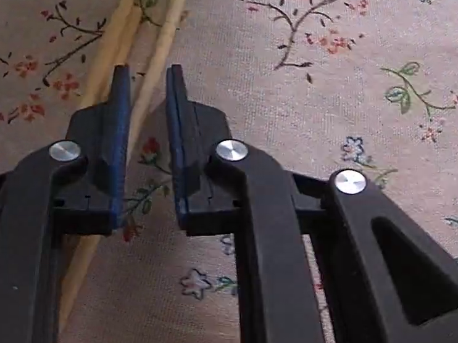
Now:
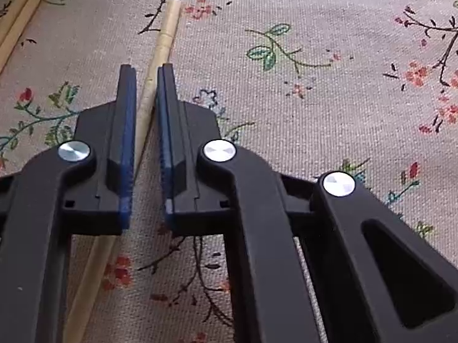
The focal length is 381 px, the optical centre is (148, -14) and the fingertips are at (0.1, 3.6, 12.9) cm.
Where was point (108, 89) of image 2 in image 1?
[251, 135]
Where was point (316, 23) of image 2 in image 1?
[440, 63]
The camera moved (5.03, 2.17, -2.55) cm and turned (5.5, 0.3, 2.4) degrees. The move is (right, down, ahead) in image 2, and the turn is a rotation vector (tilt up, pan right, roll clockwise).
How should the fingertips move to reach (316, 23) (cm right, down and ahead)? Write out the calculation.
Same point in image 1: (440, 63)
Lens distortion: too large to triangulate
Depth by eye ≈ 13.8 cm
Right of the camera ≈ 6.6 cm
Down from the camera ≈ 1.5 cm
Offset = (right, down, depth) - fingertips = (6.6, 1.5, 13.8) - (0.1, 3.6, 12.9) = (6.5, -2.1, 0.9) cm
Would the fingertips close on that exact spot? no
